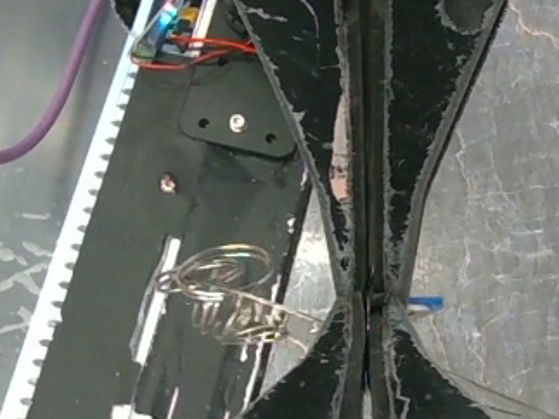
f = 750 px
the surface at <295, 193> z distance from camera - 0.435 meters
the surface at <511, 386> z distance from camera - 0.396 meters
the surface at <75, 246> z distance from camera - 0.437 meters
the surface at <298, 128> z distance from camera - 0.127 meters
